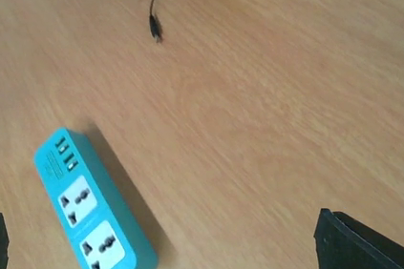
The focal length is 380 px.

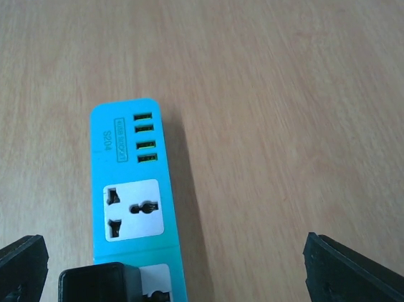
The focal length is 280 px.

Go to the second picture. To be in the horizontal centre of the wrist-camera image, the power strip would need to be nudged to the right.
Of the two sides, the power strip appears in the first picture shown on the left.
